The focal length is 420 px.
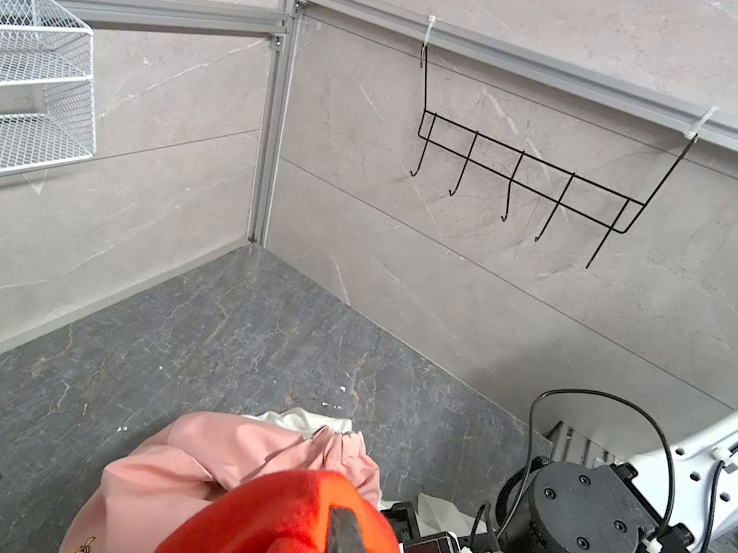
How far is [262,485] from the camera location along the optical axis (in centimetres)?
9.4

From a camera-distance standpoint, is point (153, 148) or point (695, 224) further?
point (153, 148)

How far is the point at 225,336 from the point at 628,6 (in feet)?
2.30

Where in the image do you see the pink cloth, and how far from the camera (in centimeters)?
[177,469], 38.5 centimeters

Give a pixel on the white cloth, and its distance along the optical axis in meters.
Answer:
(302, 417), 0.568 meters

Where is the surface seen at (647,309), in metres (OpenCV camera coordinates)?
(0.401, 0.047, 0.665)

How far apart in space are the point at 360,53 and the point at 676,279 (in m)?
0.58

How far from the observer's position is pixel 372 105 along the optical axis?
0.77 metres

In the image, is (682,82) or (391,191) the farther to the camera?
(391,191)

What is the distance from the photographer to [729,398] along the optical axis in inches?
25.68

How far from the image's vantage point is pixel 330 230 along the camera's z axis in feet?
2.98

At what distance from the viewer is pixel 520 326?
0.77 metres

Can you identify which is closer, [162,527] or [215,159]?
[162,527]

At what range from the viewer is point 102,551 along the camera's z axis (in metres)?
0.34

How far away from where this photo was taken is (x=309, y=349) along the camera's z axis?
74.1cm

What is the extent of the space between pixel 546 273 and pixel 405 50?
1.324ft

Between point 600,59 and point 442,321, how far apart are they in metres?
0.45

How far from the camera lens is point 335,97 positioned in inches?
31.49

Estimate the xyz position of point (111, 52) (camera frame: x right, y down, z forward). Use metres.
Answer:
(-0.347, -0.280, 0.547)
